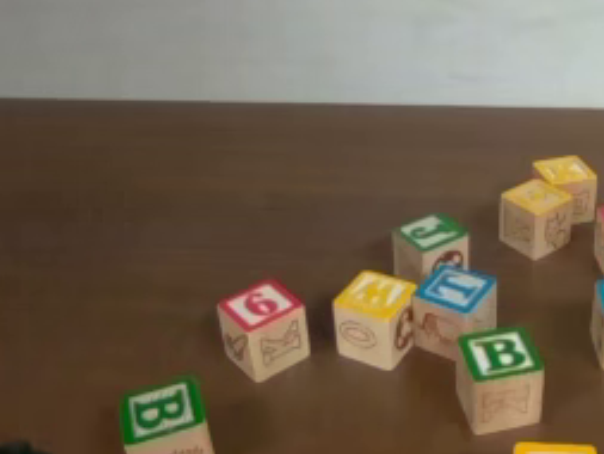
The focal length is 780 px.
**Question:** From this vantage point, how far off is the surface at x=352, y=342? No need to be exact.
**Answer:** approx. 0.37 m

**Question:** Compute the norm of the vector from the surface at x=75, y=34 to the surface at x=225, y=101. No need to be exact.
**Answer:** approx. 0.13 m

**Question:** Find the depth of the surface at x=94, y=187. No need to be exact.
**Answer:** approx. 0.56 m

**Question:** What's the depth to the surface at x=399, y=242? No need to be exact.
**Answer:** approx. 0.41 m

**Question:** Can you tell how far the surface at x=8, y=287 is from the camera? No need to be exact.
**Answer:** approx. 0.46 m

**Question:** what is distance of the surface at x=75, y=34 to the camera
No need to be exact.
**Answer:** approx. 0.67 m

